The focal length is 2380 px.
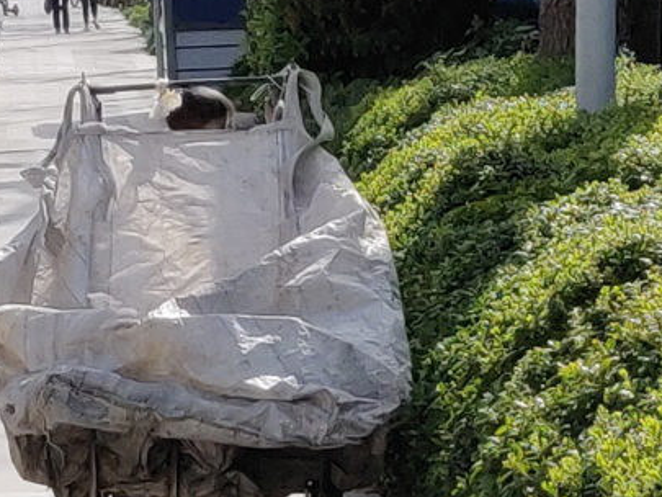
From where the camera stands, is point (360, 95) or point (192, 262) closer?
point (192, 262)

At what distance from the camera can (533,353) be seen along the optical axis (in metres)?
7.13

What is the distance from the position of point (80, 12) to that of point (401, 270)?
51040 millimetres

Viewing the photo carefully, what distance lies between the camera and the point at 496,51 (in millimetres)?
16805

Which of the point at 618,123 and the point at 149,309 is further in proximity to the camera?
the point at 618,123

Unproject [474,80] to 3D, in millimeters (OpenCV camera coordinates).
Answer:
(851, -992, 14123)

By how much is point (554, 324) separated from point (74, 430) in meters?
1.57

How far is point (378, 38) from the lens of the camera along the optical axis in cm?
1802

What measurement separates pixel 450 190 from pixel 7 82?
2733 centimetres

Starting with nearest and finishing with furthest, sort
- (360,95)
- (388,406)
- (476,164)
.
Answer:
(388,406), (476,164), (360,95)

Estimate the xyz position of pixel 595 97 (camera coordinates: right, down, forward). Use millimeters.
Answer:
(1235, -706, 11144)

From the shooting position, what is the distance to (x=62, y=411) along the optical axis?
7.46 metres

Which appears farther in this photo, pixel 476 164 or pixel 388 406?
pixel 476 164

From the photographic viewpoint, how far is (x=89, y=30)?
173 feet

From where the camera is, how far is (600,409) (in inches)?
250

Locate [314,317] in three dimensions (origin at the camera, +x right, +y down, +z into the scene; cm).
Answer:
(-5, 23, 799)

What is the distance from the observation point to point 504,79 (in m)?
14.0

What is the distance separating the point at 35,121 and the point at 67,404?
847 inches

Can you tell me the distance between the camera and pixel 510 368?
7375 mm

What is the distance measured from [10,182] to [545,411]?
15.5 m

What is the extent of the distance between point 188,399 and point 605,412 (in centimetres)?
168

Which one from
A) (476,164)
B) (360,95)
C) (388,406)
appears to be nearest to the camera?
(388,406)

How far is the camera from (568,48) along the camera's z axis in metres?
15.3
